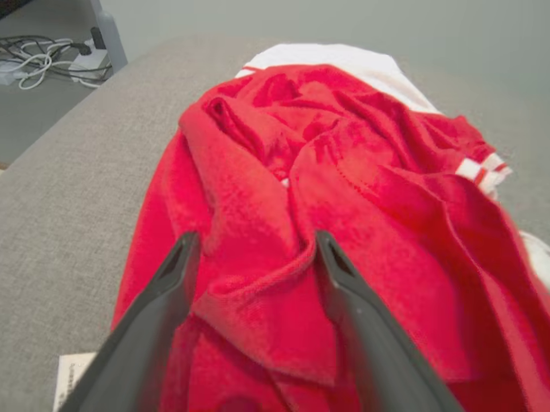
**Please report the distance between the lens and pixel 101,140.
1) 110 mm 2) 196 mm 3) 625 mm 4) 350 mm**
2) 196 mm

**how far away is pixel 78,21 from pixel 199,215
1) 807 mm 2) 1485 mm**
2) 1485 mm

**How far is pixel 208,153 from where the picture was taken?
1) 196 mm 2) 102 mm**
2) 102 mm

